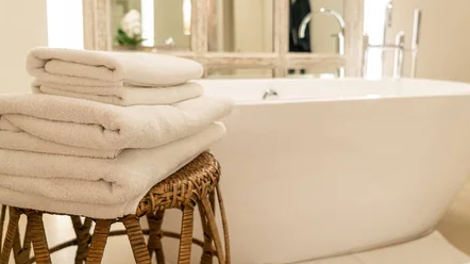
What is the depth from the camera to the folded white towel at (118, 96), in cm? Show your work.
Edges: (33, 91), (202, 91)
Physical span across the line of sight ~ 27.1 cm
Span in the image = 202 - 33 = 169 px
Focal length ~ 430 px
Depth = focal length * physical span / span in the image = 430 * 27.1 / 169 = 69.0 cm
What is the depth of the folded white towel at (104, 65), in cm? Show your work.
Edges: (26, 62), (202, 72)
Physical span across the line of sight ~ 28.2 cm
Span in the image = sqrt((202 - 26)**2 + (72 - 62)**2) = 176 px
Depth = focal length * physical span / span in the image = 430 * 28.2 / 176 = 68.9 cm
